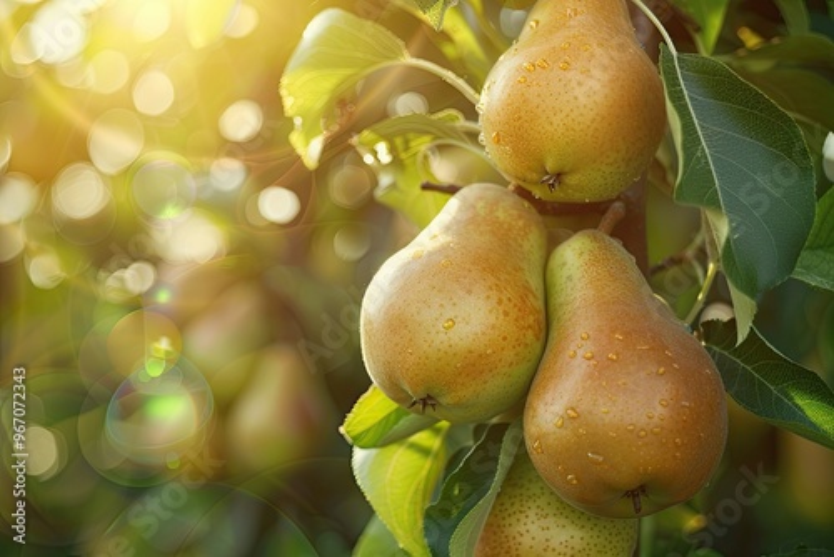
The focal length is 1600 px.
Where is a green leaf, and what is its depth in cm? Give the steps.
Location: (741, 169)
Edges: (694, 55), (784, 279)
Size in the image = √((784 − 694)² + (279 − 55)²) = 241 px
Real size ≈ 8.0 cm
Distance = focal length × real size ÷ size in the image = 1600 × 8.0 ÷ 241 = 53.1 cm
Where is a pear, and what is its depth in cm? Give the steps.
Location: (621, 387)
Edges: (584, 230), (648, 511)
Size in the image = √((648 − 584)² + (511 − 230)²) = 288 px
Real size ≈ 9.7 cm
Distance = focal length × real size ÷ size in the image = 1600 × 9.7 ÷ 288 = 53.9 cm
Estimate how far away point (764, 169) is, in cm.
53.5
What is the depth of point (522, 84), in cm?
55.4
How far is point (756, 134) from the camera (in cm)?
54.3
